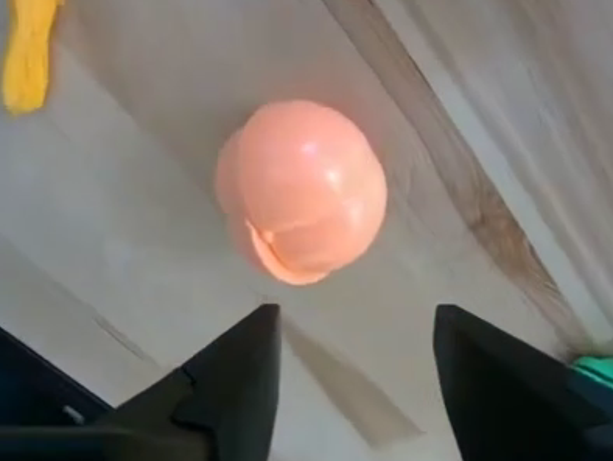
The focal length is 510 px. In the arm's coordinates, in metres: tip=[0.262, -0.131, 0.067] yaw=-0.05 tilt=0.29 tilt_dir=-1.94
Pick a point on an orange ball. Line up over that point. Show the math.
Orange ball: pixel (299, 192)
Spot straight below the gripper: (371, 214)
Offset right in the image: about -0.020 m
Offset up in the image: about 0.009 m
Image right, in the arm's axes = (cos(yaw), sin(yaw)) = (cos(-0.05), sin(-0.05)) = (0.999, -0.050)
Image up, in the arm's axes = (-sin(yaw), cos(yaw)) = (0.050, 0.999)
Move = offset right * image right + offset up * image up = -0.020 * (0.999, -0.050) + 0.009 * (0.050, 0.999) = (-0.020, 0.010) m
Goal = tip + move = (0.262, -0.131) + (-0.020, 0.010) = (0.242, -0.121) m
Distance to move = sqrt((-0.020)^2 + 0.010^2) = 0.022 m
Already lined up (within 0.02 m)? 0.022 >= 0.02, so no
